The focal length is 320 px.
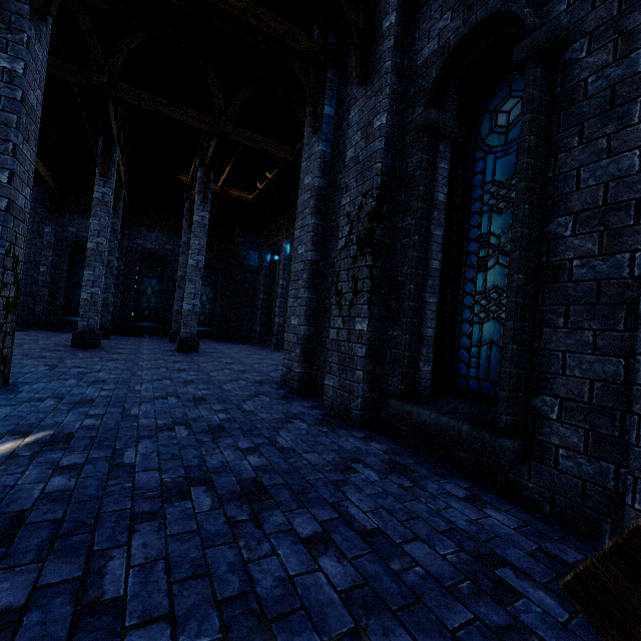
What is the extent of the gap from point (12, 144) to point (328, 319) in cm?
513

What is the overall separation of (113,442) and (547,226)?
4.53 m

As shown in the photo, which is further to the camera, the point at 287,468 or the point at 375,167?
the point at 375,167

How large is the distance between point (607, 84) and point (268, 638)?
4.18 meters

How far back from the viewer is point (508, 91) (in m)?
3.72

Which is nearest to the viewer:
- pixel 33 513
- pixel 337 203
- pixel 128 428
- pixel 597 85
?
pixel 33 513

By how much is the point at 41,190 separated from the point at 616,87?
2103 centimetres

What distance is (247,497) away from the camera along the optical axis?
243 cm

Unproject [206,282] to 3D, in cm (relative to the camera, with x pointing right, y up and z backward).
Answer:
(-698, 231, -1967)

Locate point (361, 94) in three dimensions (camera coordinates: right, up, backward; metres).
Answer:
(0.65, 3.64, -5.17)

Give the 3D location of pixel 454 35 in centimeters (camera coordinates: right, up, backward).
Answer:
(164, 350, -393)

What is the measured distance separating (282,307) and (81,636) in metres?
15.5

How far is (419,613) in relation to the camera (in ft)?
5.07

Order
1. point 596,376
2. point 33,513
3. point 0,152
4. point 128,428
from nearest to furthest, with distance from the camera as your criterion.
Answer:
point 33,513 < point 596,376 < point 128,428 < point 0,152

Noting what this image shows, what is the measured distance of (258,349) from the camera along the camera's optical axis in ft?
53.0

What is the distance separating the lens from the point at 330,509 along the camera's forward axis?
2369 millimetres

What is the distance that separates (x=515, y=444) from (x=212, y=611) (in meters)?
2.40

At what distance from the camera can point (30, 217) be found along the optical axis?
50.5ft

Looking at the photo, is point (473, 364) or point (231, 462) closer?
point (231, 462)

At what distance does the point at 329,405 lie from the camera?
5129 millimetres

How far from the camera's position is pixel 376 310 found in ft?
15.0

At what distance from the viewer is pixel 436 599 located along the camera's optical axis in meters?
1.64

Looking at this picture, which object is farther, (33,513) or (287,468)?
(287,468)
